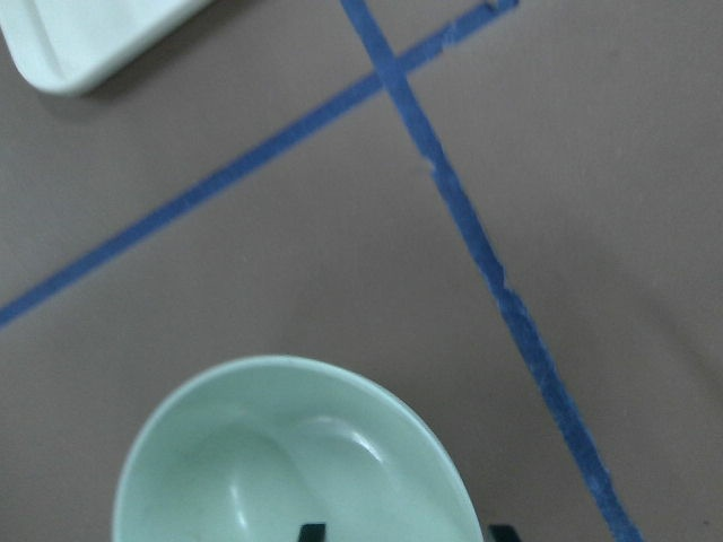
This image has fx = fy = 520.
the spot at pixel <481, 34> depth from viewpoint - 0.218m
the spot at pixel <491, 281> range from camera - 0.213m
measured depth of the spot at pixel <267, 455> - 0.227m
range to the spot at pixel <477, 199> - 0.216m
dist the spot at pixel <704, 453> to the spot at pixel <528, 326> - 0.076m
